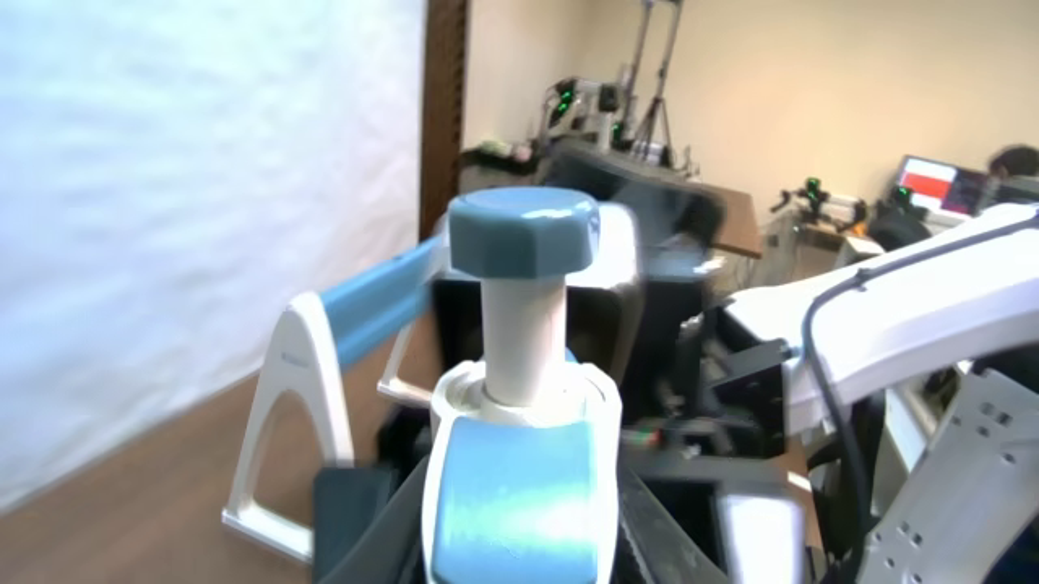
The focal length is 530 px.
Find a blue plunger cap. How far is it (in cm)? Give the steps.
Location: (520, 231)
Edges: (448, 232), (598, 232)
Apparent span = 598 - 448 = 150 px
Real span ≈ 2.0 cm
Depth = focal length * real span / apparent span = 530 * 2.0 / 150 = 7.1 cm
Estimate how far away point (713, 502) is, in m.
0.138
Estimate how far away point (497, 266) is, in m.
0.069
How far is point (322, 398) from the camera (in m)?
0.436
